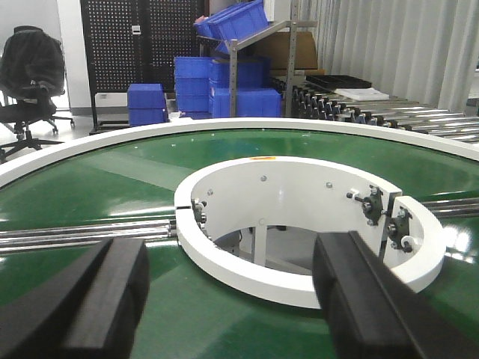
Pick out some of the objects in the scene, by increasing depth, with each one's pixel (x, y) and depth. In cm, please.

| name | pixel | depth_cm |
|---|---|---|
| metal rack | [233, 46] | 237.6 |
| blue plastic bin | [246, 20] | 254.9 |
| blue plastic bin | [265, 102] | 257.9 |
| blue plastic bin | [250, 70] | 322.4 |
| blue plastic bin | [191, 67] | 352.7 |
| blue plastic bin | [183, 86] | 359.4 |
| blue plastic bin | [185, 103] | 366.0 |
| blue plastic bin | [139, 96] | 371.7 |

